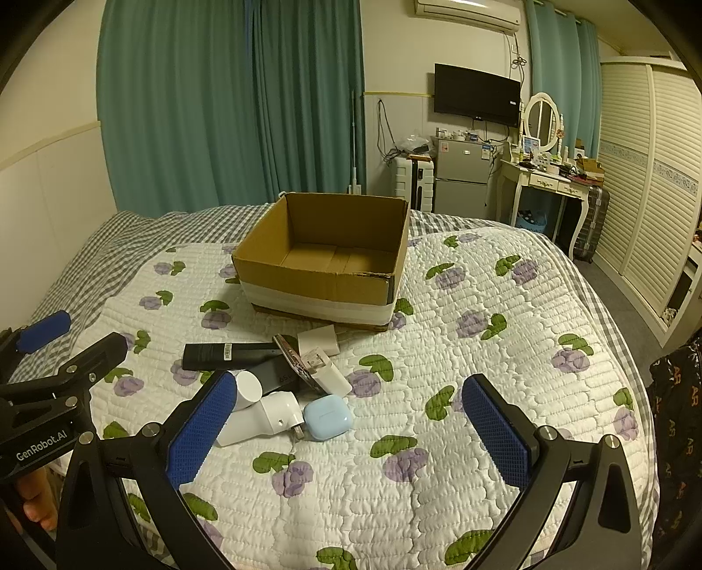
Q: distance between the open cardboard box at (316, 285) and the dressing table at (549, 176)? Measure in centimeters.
~204.6 cm
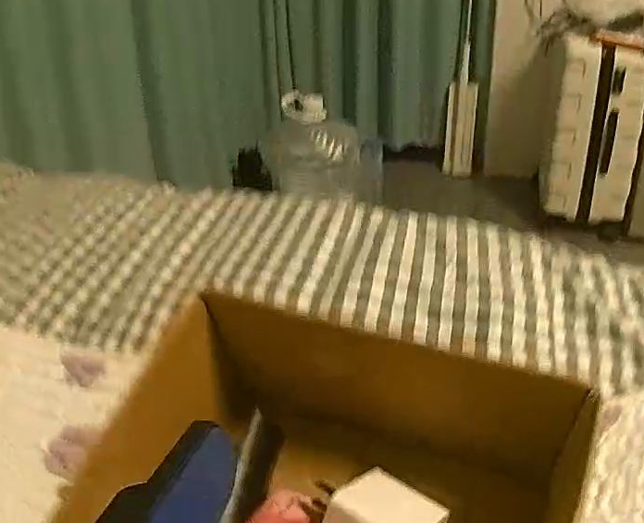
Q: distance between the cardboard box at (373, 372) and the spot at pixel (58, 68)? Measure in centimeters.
~129.9 cm
